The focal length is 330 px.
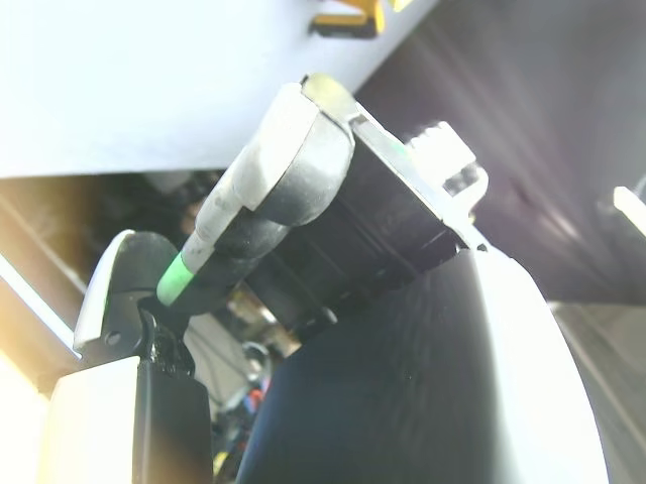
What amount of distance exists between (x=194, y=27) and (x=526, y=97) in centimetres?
71.8

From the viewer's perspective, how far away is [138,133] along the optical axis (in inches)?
14.83

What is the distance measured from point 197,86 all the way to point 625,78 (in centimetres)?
79.2

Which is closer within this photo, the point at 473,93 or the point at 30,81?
the point at 30,81

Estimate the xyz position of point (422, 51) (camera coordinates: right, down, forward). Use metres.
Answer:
(0.184, -0.495, 0.796)

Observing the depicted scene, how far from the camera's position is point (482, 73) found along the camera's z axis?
0.763m

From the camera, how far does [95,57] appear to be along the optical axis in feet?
0.868

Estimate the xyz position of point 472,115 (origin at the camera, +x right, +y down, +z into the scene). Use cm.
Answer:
(31.6, -35.4, 82.5)

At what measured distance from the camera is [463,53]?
0.759 m

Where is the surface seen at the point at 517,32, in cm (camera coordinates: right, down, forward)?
(36.0, -47.2, 68.8)

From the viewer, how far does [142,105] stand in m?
0.347

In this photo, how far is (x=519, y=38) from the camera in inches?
27.26

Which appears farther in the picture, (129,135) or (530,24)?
(530,24)

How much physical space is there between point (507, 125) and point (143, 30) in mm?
780

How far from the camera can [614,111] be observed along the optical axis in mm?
689

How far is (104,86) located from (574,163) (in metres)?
0.907

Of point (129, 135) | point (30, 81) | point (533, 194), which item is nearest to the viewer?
point (30, 81)

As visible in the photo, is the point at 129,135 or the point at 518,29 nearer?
the point at 129,135

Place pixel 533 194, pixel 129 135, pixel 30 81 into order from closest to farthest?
pixel 30 81 < pixel 129 135 < pixel 533 194

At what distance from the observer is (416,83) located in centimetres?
84.1

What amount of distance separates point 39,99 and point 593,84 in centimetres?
89.5

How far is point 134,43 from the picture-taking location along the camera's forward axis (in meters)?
0.283

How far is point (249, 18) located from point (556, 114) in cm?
69.6
